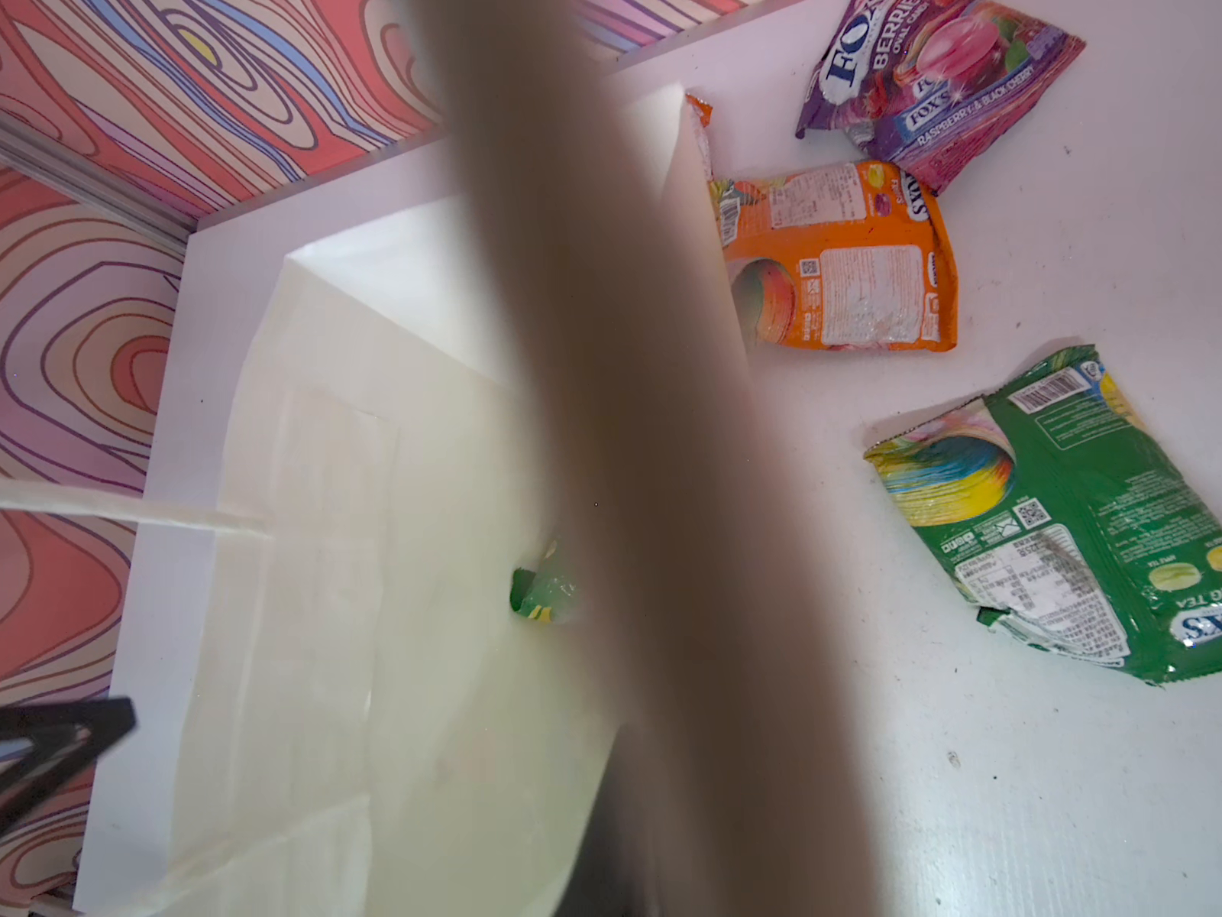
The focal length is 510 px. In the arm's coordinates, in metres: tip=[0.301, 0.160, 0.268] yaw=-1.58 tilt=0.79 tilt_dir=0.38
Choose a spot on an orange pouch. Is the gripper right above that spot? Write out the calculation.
Orange pouch: at (838, 253)
Going straight down, the gripper lands at: (778, 639)
Gap right in the image ≈ 0.057 m
Gap up in the image ≈ 0.223 m
Image right, in the arm's axes = (cos(yaw), sin(yaw)) = (cos(-1.58), sin(-1.58)) = (-0.009, -1.000)
Image up, in the arm's axes = (-sin(yaw), cos(yaw)) = (1.000, -0.009)
Move = gap right × image right + gap up × image up = 0.057 × (-0.009, -1.000) + 0.223 × (1.000, -0.009) = (0.222, -0.059) m
Target = tip + move = (0.301, 0.160) + (0.222, -0.059) = (0.523, 0.101) m
Distance to move = √(0.222² + (-0.059)²) = 0.230 m
Lined up (within 0.02 m)? 0.230 ≥ 0.02, so no
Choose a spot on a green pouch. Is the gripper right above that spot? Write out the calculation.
Green pouch: at (1057, 513)
Going straight down, the gripper lands at: (778, 639)
Gap right in the image ≈ 0.145 m
Gap up in the image ≈ 0.061 m
Image right, in the arm's axes = (cos(yaw), sin(yaw)) = (cos(-1.58), sin(-1.58)) = (-0.009, -1.000)
Image up, in the arm's axes = (-sin(yaw), cos(yaw)) = (1.000, -0.009)
Move = gap right × image right + gap up × image up = 0.145 × (-0.009, -1.000) + 0.061 × (1.000, -0.009) = (0.060, -0.146) m
Target = tip + move = (0.301, 0.160) + (0.060, -0.146) = (0.361, 0.014) m
Distance to move = √(0.060² + (-0.146)²) = 0.158 m
Lined up (within 0.02 m)? 0.158 ≥ 0.02, so no
